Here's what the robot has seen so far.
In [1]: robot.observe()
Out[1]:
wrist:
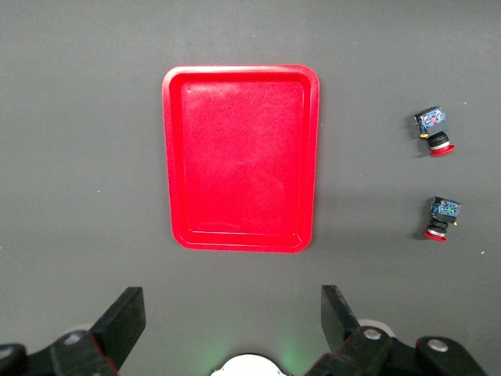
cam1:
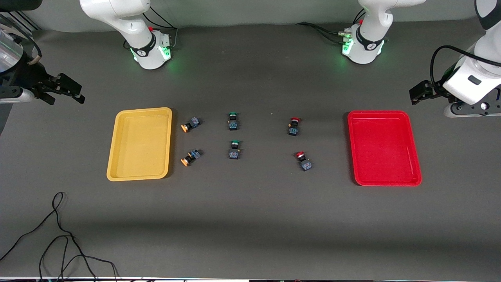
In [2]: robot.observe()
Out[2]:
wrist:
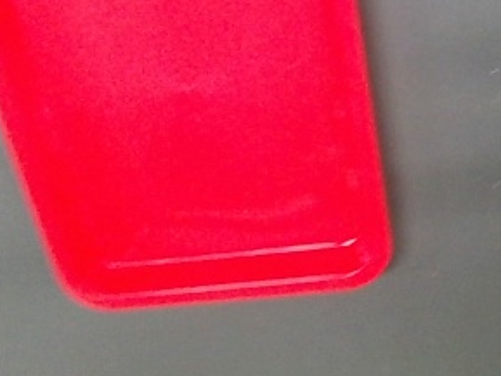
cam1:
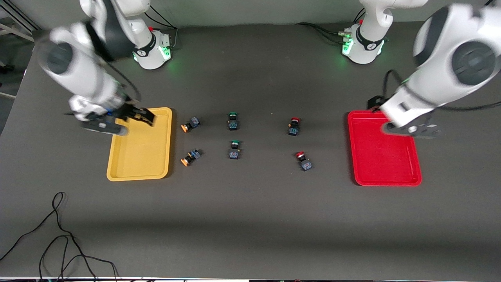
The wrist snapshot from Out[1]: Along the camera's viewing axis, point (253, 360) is 66.5 cm out.
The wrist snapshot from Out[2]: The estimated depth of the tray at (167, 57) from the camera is 49.5 cm.
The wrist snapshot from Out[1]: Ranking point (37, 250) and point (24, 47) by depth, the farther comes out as point (37, 250).
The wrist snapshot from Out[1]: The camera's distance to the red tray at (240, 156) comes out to 56.1 cm.
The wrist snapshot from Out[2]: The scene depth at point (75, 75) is 51.5 cm.
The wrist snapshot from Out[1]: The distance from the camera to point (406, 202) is 55.8 cm.
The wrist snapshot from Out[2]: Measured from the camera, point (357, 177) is 49.5 cm away.
